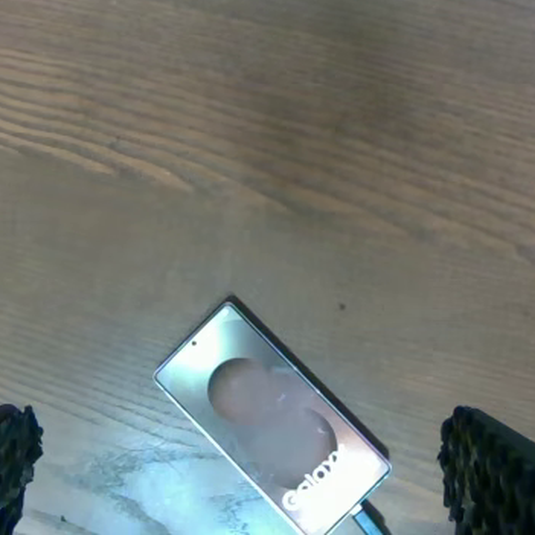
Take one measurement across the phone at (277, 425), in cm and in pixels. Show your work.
Actual size: about 16.3 cm
Opposite edges: (191, 334), (355, 506)
Size in pixels = sqrt((355 - 191)^2 + (506 - 334)^2) = 238 px
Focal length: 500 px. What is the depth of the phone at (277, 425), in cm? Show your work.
Distance = focal length * actual size / size in pixels = 500 * 16.3 / 238 = 34.2 cm
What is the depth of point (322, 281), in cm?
36.0
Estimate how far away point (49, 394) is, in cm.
35.6
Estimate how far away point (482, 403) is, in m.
0.349
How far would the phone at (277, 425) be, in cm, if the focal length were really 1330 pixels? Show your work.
Distance = focal length * actual size / size in pixels = 1330 * 16.3 / 238 = 91.1 cm
